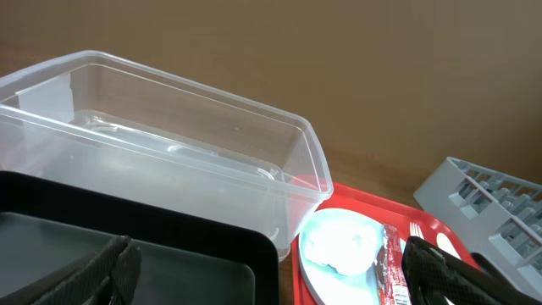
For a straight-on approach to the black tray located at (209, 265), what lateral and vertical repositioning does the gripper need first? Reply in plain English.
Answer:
The in-plane displacement between the gripper axis and the black tray located at (209, 265) amounts to 6.1 cm left and 14.8 cm down.
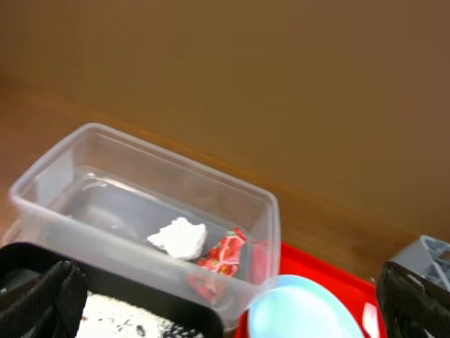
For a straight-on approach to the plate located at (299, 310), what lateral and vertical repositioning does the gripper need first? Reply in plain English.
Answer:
The in-plane displacement between the gripper axis and the plate located at (299, 310) amounts to 10.1 cm right and 31.8 cm down.
